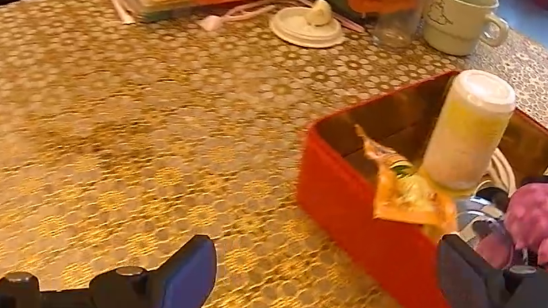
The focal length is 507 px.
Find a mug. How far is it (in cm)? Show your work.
Position in the image: (461, 15)
Opposite edges: (425, 12), (506, 24)
Size in pixels = sqrt((506 - 425)^2 + (24 - 12)^2) = 82 px
Actual size: about 9.5 cm
Depth = focal length * actual size / size in pixels = 507 * 9.5 / 82 = 58.7 cm
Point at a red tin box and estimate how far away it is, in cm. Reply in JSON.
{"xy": [366, 214], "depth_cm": 30.2}
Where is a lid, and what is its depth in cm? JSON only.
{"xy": [306, 25], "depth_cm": 57.5}
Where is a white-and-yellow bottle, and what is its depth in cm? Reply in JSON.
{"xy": [468, 130], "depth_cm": 30.8}
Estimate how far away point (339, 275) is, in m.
0.318
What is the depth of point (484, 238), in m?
0.302
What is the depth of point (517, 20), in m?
2.260
